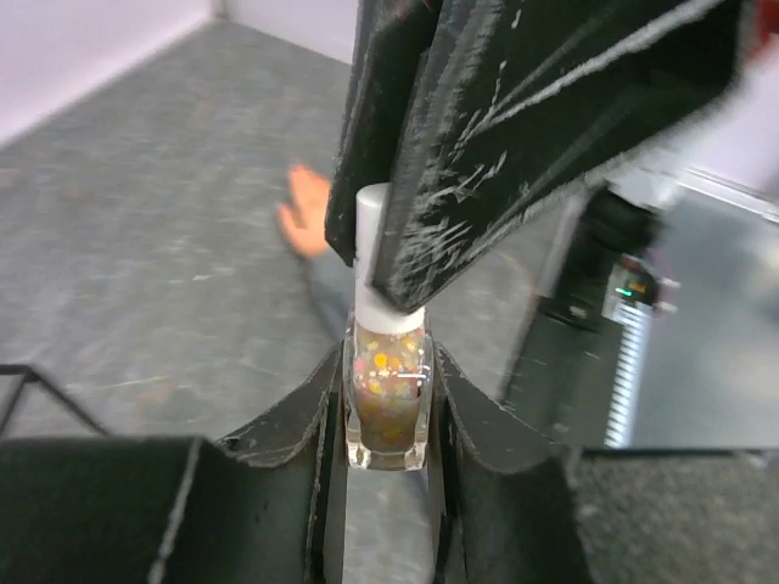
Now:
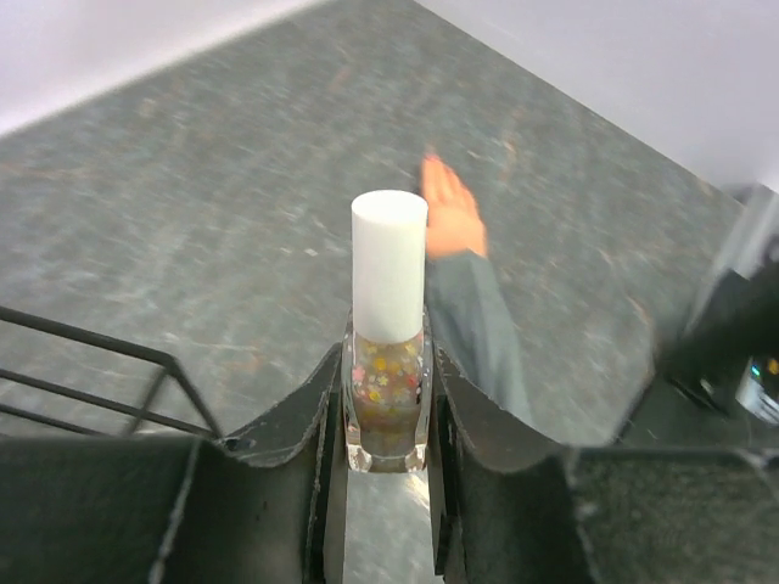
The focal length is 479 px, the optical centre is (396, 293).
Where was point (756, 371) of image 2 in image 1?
[618, 290]
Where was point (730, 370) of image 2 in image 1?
[595, 293]
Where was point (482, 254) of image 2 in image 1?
hidden
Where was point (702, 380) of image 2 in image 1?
[572, 307]
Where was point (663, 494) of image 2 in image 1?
on the gripper
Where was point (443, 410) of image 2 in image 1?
on the gripper
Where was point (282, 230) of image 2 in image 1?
[168, 264]
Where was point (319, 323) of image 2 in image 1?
[219, 339]
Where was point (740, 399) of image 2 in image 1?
[605, 314]
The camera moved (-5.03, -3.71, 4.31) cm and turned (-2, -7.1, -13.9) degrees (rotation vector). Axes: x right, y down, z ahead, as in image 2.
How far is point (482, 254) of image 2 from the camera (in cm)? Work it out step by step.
In image 1: hidden, so can't triangulate
Estimated depth ≈ 51.4 cm
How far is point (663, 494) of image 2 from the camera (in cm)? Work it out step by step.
In image 1: it moves with the camera, so can't triangulate
Estimated depth ≈ 3.5 cm
